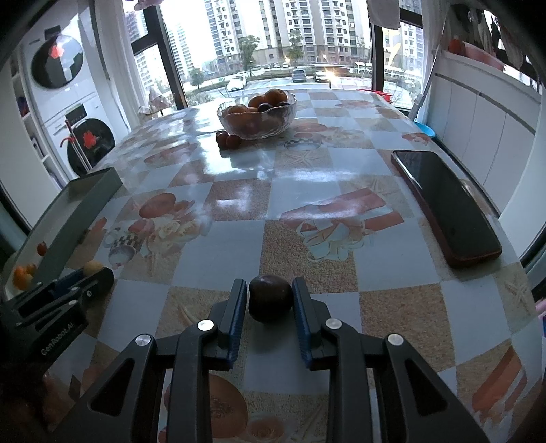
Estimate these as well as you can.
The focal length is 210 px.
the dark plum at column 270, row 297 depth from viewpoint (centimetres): 10.9
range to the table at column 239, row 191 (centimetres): 20.7
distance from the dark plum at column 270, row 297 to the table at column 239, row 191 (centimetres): 12.8
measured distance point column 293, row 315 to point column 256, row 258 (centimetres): 5.0
